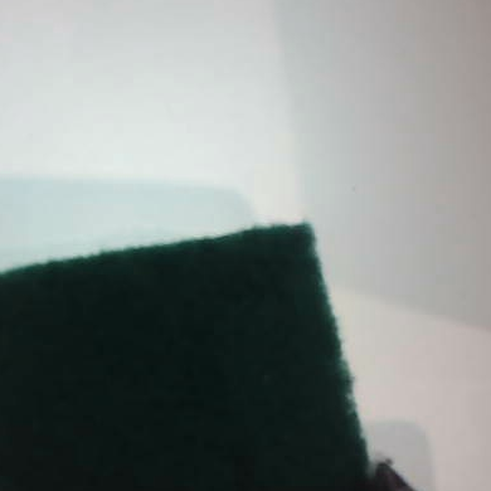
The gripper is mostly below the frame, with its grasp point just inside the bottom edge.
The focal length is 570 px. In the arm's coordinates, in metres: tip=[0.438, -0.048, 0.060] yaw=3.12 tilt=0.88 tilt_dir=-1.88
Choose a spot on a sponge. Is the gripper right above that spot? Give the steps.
Sponge: pixel (158, 393)
Where the gripper would land: (148, 484)
Error right in the image: about 0.000 m
Error up in the image: about 0.014 m
Image right, in the arm's axes = (cos(yaw), sin(yaw)) = (cos(3.12), sin(3.12)) = (-1.000, 0.022)
Image up, in the arm's axes = (-sin(yaw), cos(yaw)) = (-0.022, -1.000)
Move = error right * image right + error up * image up = 0.000 * (-1.000, 0.022) + 0.014 * (-0.022, -1.000) = (0.000, -0.014) m
New position = tip + move = (0.438, -0.048) + (0.000, -0.014) = (0.438, -0.062) m
Length of the move = sqrt(0.000^2 + (-0.014)^2) = 0.014 m
Lined up (within 0.02 m)? 0.014 < 0.02, so yes
